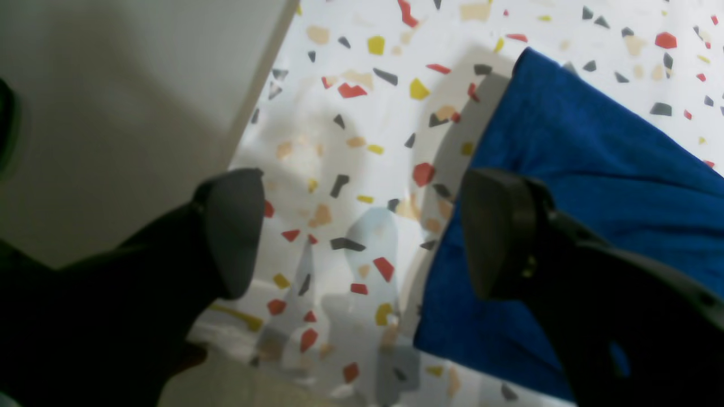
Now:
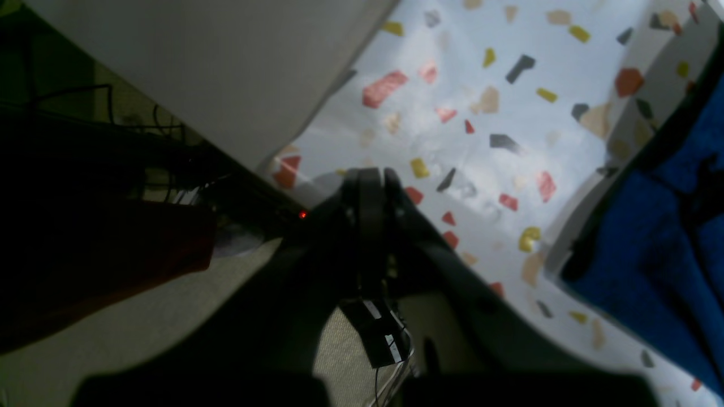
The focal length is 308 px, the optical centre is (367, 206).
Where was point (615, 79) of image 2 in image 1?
[412, 175]
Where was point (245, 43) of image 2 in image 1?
[134, 218]
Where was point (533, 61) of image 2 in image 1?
[347, 177]
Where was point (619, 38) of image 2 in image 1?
[406, 144]
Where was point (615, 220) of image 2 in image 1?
[440, 284]
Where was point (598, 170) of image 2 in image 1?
[421, 246]
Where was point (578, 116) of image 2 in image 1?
[393, 209]
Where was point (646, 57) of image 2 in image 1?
[431, 151]
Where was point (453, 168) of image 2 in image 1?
[308, 274]
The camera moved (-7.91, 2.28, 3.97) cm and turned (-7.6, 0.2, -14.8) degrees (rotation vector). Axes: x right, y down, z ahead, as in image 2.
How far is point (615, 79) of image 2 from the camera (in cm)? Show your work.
Same point in image 1: (412, 175)
Lens distortion: small
Corrected for the turn = (412, 175) rotated by (7.6, -0.2, 14.8) degrees = (424, 146)
Parallax in x = 424 - 615 = -191 px
Pixels from centre = 424 - 367 = 57 px
Depth = (focal length * move right - pixels from centre * move ahead) / parallax = (308 * (-7.91) - 57 * 3.97) / (-191) = (-2436.28 - 226.29) / (-191) = -2662.57 / (-191) = 13.9 cm
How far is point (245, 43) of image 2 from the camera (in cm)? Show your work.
Same point in image 1: (134, 218)
Lens distortion: small
Corrected for the turn = (134, 218) rotated by (7.6, -0.2, 14.8) degrees = (138, 116)
Parallax in x = 138 - 245 = -107 px
Pixels from centre = 138 - 367 = -229 px
Depth = (focal length * move right - pixels from centre * move ahead) / parallax = (308 * (-7.91) - (-229) * 3.97) / (-107) = (-2436.28 - (-909.13)) / (-107) = -1527.15 / (-107) = 14.3 cm
